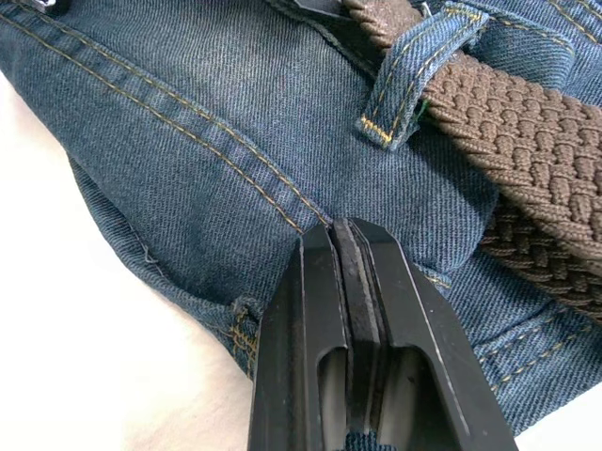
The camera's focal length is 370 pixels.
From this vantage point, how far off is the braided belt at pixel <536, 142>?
8.8 cm
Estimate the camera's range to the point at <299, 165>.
10.4 cm
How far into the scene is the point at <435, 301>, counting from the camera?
6.4 cm
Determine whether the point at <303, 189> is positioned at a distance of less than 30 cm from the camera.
yes
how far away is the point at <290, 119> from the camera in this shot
11.0 cm
